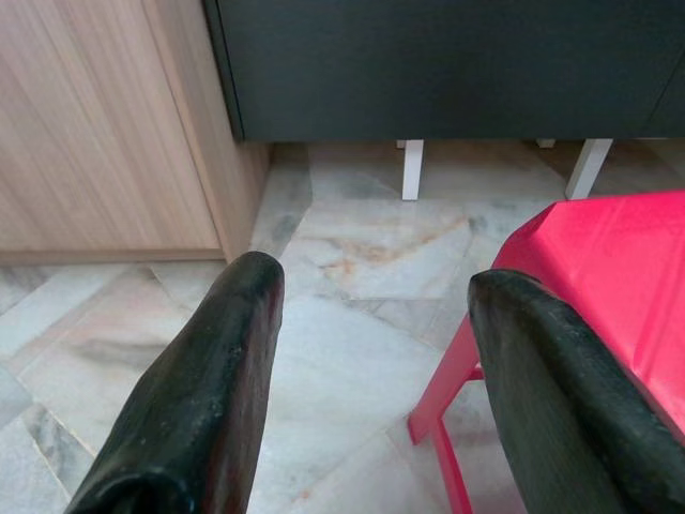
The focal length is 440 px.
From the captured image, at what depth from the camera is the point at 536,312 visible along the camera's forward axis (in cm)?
7.6

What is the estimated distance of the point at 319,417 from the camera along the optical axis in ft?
2.217

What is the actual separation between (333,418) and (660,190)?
3.154 ft

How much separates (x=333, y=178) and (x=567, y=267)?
2.846 ft

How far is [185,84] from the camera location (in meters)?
0.619

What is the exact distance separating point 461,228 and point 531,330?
92.6 centimetres

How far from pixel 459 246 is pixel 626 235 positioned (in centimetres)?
62.0

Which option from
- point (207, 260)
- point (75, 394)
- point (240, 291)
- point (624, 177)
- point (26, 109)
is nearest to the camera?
point (240, 291)

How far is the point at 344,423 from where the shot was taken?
66.8 cm

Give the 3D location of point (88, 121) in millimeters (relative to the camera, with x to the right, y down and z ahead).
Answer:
(-378, -196, 636)

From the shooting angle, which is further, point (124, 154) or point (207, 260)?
point (207, 260)

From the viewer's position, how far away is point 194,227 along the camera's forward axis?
2.552ft

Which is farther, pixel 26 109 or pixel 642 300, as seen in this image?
pixel 26 109

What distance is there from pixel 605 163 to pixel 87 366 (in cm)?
126.4

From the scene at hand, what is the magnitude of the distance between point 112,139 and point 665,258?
2.286 feet

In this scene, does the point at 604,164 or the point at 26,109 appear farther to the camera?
the point at 604,164

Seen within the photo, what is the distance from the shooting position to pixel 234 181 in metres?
0.839

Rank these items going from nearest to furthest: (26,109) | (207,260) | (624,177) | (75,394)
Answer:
(26,109) → (75,394) → (207,260) → (624,177)

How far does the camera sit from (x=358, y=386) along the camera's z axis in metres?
0.711

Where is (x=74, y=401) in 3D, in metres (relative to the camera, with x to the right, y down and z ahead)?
(-0.440, 0.235, 0.702)

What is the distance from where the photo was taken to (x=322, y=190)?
3.544 feet

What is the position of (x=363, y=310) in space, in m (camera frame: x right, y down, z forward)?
(0.032, 0.101, 0.819)

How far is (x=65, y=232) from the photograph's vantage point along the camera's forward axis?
0.793m
